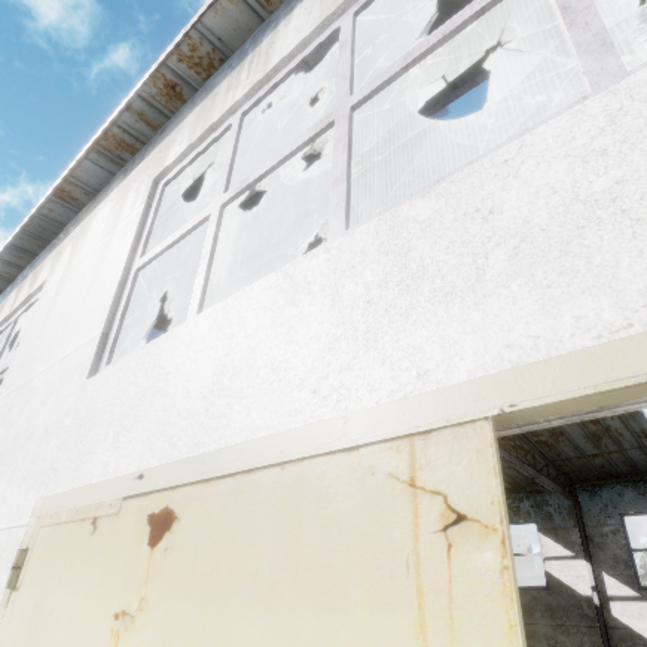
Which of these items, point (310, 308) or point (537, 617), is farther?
point (537, 617)

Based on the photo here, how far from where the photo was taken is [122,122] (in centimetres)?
509

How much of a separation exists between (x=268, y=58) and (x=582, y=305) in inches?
133

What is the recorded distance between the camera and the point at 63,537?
2.42 meters

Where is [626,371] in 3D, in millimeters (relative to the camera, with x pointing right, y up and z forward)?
(645, -103, 1021)

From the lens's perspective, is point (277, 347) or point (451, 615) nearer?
point (451, 615)

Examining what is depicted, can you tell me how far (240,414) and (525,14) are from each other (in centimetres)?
435

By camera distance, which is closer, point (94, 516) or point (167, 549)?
point (167, 549)

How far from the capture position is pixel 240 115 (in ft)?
12.4

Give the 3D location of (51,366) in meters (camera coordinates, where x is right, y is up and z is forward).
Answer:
(-2.36, -0.38, 4.06)

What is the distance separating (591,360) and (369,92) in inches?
78.1

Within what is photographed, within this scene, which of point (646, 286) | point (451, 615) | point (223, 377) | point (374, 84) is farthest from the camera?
point (374, 84)

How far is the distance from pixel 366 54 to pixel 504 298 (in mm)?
3990

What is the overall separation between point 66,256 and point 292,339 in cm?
481

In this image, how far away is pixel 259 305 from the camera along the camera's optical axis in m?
2.21

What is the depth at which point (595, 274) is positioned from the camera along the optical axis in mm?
1206

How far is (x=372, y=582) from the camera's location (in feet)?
3.86

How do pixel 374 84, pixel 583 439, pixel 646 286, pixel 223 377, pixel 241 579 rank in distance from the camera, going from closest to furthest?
1. pixel 646 286
2. pixel 241 579
3. pixel 223 377
4. pixel 374 84
5. pixel 583 439

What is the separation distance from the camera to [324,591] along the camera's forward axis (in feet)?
4.11

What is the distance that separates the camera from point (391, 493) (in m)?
1.26

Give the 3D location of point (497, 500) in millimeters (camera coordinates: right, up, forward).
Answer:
(394, -403, 1071)

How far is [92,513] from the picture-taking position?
7.59 ft

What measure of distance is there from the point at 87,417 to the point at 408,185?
455 cm
